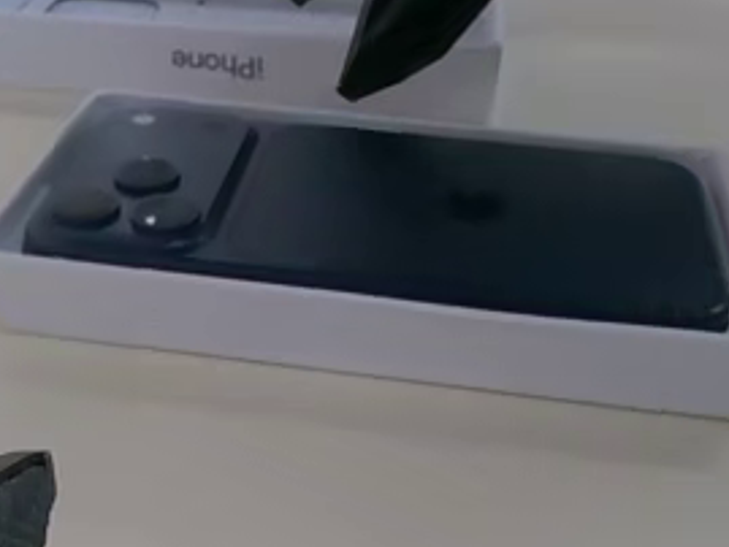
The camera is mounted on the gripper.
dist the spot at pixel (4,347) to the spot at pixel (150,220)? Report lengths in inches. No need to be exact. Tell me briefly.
The distance from the spot at pixel (4,347) to the spot at pixel (150,220) is 2 in.
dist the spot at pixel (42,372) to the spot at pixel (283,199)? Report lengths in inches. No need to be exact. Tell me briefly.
The distance from the spot at pixel (42,372) to the spot at pixel (283,199) is 3 in.
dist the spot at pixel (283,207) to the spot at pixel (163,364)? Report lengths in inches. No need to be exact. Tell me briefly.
The distance from the spot at pixel (283,207) to the spot at pixel (163,364) is 2 in.
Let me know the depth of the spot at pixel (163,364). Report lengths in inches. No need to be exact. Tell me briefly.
From the lens, the spot at pixel (163,364) is about 9 in away.
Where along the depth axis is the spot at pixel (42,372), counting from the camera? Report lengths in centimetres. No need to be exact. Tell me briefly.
The spot at pixel (42,372) appears at a camera distance of 24 cm.
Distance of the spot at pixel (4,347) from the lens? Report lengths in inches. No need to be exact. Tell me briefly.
The camera is separated from the spot at pixel (4,347) by 10 in.
